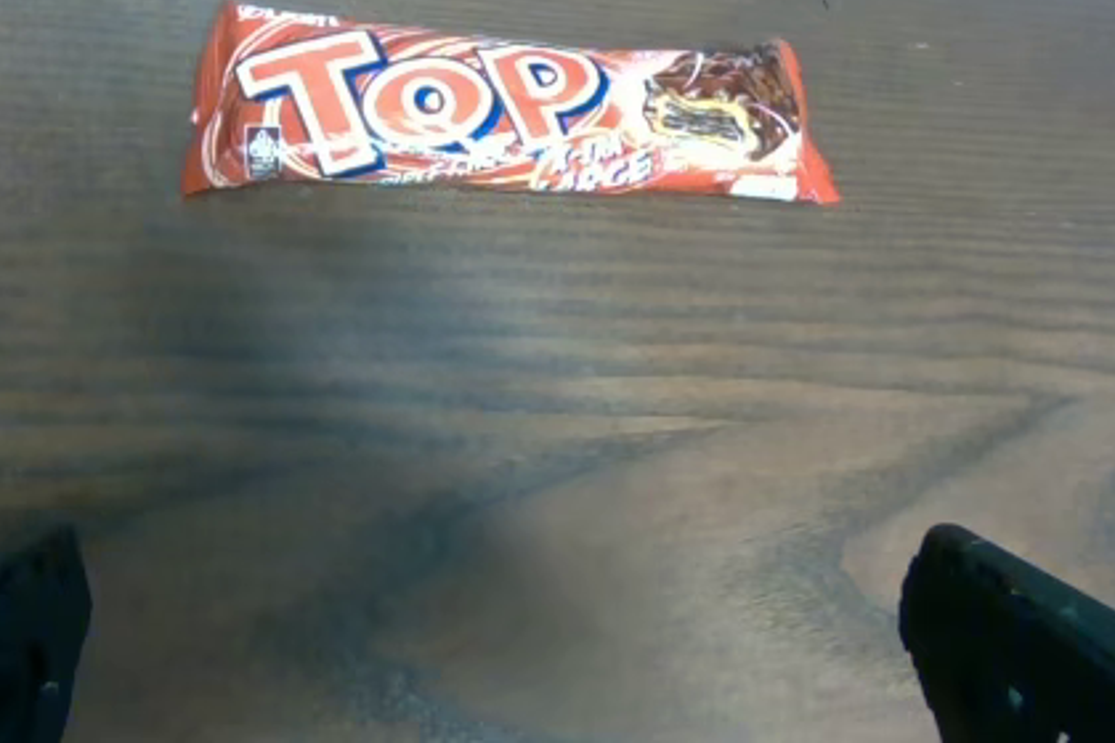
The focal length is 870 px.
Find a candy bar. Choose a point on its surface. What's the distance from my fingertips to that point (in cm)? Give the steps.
Where the fingertips would meet: pixel (480, 572), depth ~ 9.5 cm
Candy bar: pixel (497, 123), depth ~ 21.8 cm
Forward = object depth - fingertip depth = 21.8 - 9.5 = 12.3 cm
Right of the fingertips ~ 0.3 cm
Down from the fingertips ~ -7.0 cm
Total distance = sqrt(forward**2 + right**2 + down**2) = sqrt(12.3**2 + 0.3**2 + (-7.0)**2) = 14.2 cm
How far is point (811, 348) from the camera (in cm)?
23.1
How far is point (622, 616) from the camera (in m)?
0.187
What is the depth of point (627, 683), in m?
0.181
